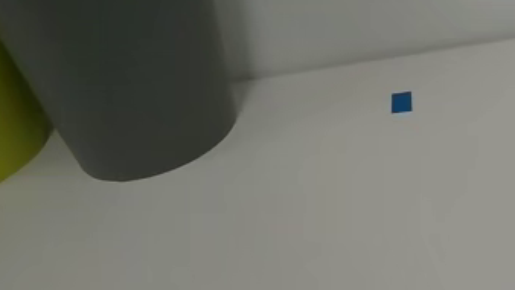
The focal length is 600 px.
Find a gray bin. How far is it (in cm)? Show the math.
Position in the image: (118, 29)
Opposite edges: (8, 52), (215, 8)
Size in pixels = sqrt((215 - 8)^2 + (52 - 8)^2) = 212 px
Physical size ≈ 17.0 cm
Distance = focal length * physical size / size in pixels = 600 * 17.0 / 212 = 48.1 cm
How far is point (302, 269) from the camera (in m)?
0.390
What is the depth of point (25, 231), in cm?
48.8
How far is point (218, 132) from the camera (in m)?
0.555
